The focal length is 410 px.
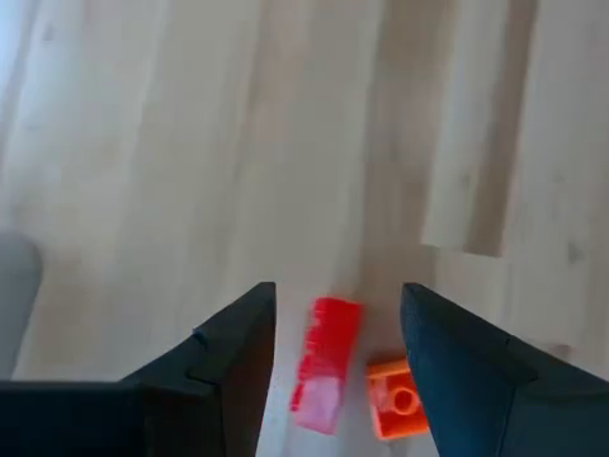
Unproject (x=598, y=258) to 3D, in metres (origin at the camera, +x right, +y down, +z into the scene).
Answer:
(0.161, 0.016, 0.222)

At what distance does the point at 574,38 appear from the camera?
9.20 inches

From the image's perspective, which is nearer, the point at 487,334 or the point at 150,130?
the point at 487,334

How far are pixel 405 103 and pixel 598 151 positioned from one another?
11.0cm

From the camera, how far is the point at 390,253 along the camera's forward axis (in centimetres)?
23.4

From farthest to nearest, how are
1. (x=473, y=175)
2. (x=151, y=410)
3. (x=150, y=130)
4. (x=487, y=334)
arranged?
1. (x=150, y=130)
2. (x=473, y=175)
3. (x=487, y=334)
4. (x=151, y=410)

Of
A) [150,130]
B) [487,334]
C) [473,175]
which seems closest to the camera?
[487,334]

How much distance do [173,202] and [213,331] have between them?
19.0 cm

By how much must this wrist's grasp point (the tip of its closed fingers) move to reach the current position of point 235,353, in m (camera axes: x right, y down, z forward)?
(-0.022, 0.000, -0.043)

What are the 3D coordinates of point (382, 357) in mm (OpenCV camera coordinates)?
(44, 72, 229)

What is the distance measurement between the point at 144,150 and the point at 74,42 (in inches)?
3.52

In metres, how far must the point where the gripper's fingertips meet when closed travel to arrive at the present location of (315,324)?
0.118

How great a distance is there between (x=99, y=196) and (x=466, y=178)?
0.221m

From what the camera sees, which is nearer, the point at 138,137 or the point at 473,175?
the point at 473,175

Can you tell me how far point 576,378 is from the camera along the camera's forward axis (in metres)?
0.061

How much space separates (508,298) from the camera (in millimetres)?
225

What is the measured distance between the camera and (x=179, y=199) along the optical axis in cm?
25.0

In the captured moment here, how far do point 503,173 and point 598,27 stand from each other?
0.101 metres

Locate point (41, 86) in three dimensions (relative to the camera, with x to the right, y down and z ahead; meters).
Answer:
(-0.172, -0.092, 0.267)

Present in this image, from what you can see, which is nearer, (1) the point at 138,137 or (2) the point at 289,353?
(2) the point at 289,353

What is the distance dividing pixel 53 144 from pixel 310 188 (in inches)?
6.61

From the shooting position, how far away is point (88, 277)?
252mm

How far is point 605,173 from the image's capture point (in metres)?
0.225

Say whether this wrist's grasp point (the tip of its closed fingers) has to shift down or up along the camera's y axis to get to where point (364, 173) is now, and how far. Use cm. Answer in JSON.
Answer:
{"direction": "up", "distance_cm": 5.2}

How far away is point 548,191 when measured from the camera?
22.8 centimetres

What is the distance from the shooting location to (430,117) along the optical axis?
0.783ft

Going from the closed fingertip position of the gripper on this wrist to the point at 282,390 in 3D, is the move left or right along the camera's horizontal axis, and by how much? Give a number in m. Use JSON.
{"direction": "left", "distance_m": 0.024}
